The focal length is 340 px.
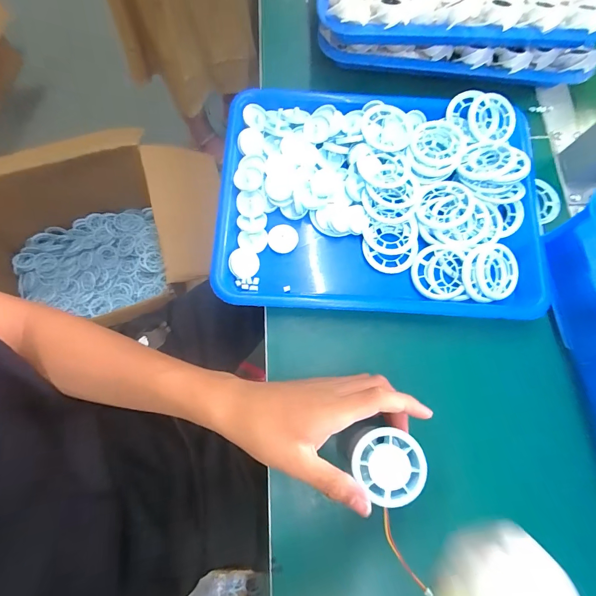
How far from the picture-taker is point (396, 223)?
0.36m

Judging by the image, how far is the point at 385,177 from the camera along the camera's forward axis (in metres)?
0.37

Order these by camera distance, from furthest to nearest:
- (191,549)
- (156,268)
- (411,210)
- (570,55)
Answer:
(156,268)
(191,549)
(570,55)
(411,210)

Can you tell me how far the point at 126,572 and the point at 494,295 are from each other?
464 millimetres

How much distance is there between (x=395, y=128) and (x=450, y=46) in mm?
128

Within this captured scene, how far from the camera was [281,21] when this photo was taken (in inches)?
21.65

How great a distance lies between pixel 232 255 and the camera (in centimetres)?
35.1

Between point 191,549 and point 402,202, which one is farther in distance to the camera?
point 191,549

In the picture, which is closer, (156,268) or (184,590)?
(184,590)

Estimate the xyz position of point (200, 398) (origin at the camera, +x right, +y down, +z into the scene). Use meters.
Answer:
(-0.080, 0.082, 0.281)

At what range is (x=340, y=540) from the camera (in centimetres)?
38.5

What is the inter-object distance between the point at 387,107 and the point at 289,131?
0.372ft

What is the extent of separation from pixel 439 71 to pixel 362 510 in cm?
46.3

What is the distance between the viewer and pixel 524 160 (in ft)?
1.19

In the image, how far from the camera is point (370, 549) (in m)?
0.36

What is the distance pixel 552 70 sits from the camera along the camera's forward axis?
0.41 meters

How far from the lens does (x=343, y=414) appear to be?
0.27m

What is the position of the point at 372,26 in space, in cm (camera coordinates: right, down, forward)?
(7.8, -28.4, 36.0)

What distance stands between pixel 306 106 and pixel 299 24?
9.91 inches

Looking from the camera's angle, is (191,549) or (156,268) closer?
(191,549)

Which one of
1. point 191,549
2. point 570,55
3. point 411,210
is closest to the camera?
point 411,210

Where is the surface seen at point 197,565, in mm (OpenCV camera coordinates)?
(-142, 378, 485)

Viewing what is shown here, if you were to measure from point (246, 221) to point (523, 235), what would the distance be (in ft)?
0.97
